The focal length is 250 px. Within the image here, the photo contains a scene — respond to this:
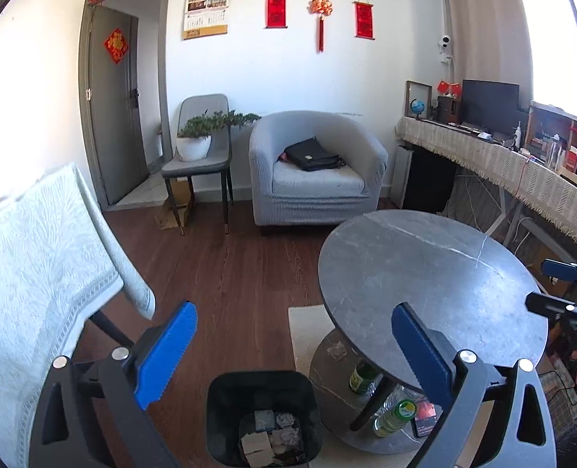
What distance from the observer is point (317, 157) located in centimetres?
136.0

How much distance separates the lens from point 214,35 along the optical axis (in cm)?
120.2

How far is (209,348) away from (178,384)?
0.612 feet

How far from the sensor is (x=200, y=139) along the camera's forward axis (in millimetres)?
1265

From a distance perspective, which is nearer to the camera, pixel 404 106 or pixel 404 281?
pixel 404 281

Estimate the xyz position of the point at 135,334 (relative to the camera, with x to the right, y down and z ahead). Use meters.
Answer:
(-0.632, 0.413, 0.802)

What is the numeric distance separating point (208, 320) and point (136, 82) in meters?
2.650

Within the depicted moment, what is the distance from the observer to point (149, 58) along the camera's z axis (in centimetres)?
182.6

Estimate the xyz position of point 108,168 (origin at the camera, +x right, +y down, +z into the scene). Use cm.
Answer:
(-171.3, -62.2, 180.6)

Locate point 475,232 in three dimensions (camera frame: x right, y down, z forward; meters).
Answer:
(0.475, -0.005, 0.489)

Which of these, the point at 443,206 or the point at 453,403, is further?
the point at 443,206

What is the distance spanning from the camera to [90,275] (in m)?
0.365

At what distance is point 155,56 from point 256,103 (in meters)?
1.650

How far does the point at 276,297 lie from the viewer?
1.021 m

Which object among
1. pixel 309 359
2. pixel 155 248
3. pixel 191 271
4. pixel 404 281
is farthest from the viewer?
pixel 155 248

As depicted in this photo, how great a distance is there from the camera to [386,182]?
184.6cm

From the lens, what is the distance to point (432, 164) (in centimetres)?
150.4

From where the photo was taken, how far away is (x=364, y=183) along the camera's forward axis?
3.989 feet

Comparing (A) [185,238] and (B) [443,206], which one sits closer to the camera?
(A) [185,238]

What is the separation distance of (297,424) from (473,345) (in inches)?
22.16

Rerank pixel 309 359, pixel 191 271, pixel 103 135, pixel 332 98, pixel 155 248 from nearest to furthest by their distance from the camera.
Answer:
pixel 309 359, pixel 191 271, pixel 155 248, pixel 332 98, pixel 103 135

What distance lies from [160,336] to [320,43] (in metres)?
1.814

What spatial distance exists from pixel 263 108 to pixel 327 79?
496 mm
